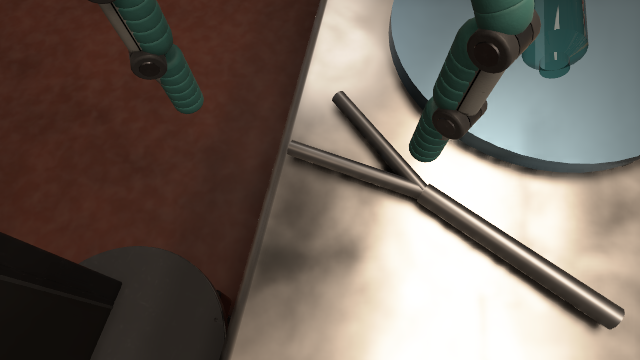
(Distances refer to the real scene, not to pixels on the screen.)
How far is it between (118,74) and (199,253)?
0.738 metres

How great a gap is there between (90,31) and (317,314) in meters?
1.644

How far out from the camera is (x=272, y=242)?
0.936 ft

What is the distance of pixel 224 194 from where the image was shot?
48.57 inches

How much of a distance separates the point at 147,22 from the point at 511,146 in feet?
0.834

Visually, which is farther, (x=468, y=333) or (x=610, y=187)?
(x=610, y=187)

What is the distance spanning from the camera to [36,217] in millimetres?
1208

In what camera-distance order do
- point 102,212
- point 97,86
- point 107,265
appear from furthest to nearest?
point 97,86, point 102,212, point 107,265

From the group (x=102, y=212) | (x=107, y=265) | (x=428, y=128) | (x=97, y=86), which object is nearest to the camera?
(x=428, y=128)

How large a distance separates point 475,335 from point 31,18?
189.7 centimetres

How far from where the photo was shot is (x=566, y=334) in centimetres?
25.8

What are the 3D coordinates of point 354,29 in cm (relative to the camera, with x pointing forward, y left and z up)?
(36.7, -3.1, 13.6)

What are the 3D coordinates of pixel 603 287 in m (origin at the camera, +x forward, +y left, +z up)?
(0.270, -0.189, -0.072)

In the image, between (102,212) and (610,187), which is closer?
(610,187)

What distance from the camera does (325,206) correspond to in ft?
0.972

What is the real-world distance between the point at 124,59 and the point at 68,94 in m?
0.223

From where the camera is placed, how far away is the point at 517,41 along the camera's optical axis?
11.8cm

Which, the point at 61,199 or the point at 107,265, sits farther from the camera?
the point at 61,199

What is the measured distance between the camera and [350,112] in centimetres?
31.7

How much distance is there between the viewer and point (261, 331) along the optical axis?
26.1cm

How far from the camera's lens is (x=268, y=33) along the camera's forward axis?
1.501 meters

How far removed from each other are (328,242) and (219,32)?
1.409 metres

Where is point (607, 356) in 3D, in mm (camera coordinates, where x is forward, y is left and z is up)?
(253, -179, -110)
